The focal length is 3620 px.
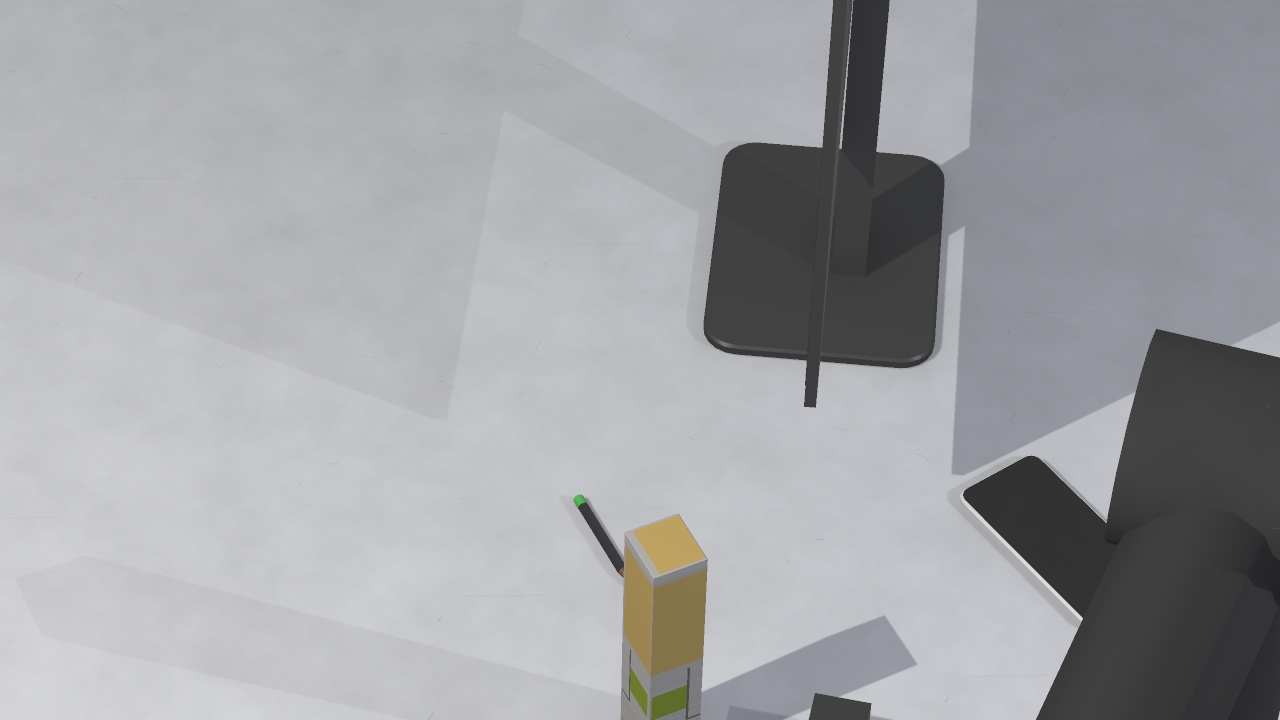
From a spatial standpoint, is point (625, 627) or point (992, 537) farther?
point (992, 537)

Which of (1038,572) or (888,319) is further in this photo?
(888,319)

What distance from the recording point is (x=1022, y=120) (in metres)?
2.82

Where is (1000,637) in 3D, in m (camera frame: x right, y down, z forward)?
(0.246, 0.189, 2.466)

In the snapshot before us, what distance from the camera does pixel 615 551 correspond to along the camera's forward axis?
2.50 metres

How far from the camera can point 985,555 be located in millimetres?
2516

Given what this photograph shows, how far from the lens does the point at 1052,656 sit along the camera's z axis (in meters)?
2.46

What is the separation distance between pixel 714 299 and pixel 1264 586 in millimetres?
1018

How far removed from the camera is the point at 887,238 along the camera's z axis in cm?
271.5

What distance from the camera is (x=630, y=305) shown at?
8.780ft

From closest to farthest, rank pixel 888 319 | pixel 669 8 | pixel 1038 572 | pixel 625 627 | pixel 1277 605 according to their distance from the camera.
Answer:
pixel 1277 605
pixel 625 627
pixel 1038 572
pixel 888 319
pixel 669 8

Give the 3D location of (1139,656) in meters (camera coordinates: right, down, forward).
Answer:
(0.231, 0.137, 1.674)

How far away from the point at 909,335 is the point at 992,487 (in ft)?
0.51

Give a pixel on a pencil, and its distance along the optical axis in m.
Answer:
(599,533), 2.514 m

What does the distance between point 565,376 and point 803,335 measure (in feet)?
0.58

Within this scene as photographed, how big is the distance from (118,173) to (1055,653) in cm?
82.1

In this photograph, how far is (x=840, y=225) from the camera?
8.696ft

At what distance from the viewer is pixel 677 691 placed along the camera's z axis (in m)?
2.33
